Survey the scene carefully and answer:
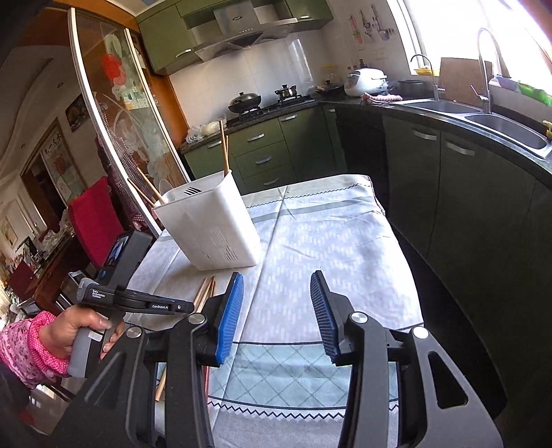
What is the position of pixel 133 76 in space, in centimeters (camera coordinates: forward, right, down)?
(101.7, -105.3, -113.4)

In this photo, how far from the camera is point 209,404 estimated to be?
18.3cm

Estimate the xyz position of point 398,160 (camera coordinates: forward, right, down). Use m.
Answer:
(0.870, 0.607, -0.327)

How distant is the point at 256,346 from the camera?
24.0cm

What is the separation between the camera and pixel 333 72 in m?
1.771

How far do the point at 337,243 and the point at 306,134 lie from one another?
1619 millimetres

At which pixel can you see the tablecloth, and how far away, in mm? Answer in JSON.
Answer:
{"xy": [328, 234], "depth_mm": 365}

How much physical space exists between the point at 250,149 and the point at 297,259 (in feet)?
5.224

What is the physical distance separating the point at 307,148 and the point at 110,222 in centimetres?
165.7

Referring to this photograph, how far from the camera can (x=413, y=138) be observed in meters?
0.680

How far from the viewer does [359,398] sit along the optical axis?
4.2 centimetres

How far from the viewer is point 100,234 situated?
903 millimetres

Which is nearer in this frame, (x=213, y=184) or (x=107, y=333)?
(x=107, y=333)

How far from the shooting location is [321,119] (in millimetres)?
1641

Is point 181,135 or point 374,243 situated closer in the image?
point 374,243

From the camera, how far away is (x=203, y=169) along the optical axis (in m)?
1.776

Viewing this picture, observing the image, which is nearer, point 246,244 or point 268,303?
point 268,303

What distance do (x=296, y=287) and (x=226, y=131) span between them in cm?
165.7
